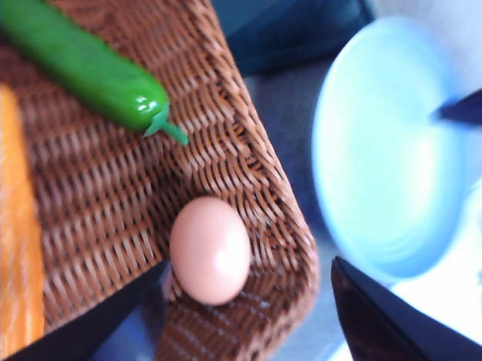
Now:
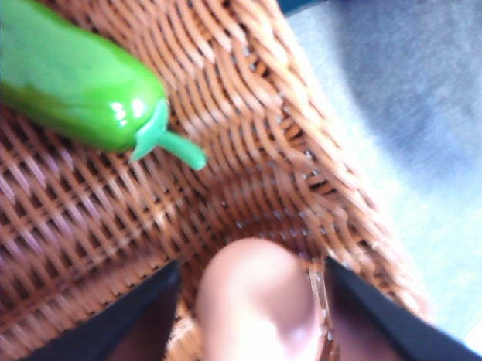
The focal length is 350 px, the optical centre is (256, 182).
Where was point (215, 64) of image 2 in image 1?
[197, 90]
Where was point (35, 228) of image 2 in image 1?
[67, 178]
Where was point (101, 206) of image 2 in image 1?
[110, 172]
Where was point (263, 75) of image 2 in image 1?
[224, 97]
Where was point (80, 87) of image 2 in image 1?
[123, 89]
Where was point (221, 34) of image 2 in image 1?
[203, 74]
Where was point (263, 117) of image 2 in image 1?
[222, 121]
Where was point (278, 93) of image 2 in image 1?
[233, 108]
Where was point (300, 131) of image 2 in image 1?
[244, 129]
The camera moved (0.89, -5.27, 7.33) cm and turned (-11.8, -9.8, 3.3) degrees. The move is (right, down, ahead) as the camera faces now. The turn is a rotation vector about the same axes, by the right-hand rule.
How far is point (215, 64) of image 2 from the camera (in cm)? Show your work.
Same point in image 1: (197, 90)
Lens distortion: small
Corrected for the turn = (197, 90) rotated by (11.8, 9.8, -3.3) degrees = (248, 12)
Disparity in y = 12 − 64 = -52 px
Pixels from centre = 12 − 182 = -170 px
Depth = (focal length × move down − pixels from centre × move ahead) / disparity = (350 × (-5.27) − (-170) × 7.33) / (-52) = (-1844.5 − (-1246.1)) / (-52) = -598.4 / (-52) = 11.5 cm
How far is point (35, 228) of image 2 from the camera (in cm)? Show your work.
Same point in image 1: (67, 178)
Lens distortion: small
Corrected for the turn = (67, 178) rotated by (11.8, 9.8, -3.3) degrees = (134, 116)
Disparity in y = 116 − 228 = -112 px
Pixels from centre = 116 − 182 = -66 px
Depth = (focal length × move down − pixels from centre × move ahead) / disparity = (350 × (-5.27) − (-66) × 7.33) / (-112) = (-1844.5 − (-483.78)) / (-112) = -1360.72 / (-112) = 12.1 cm
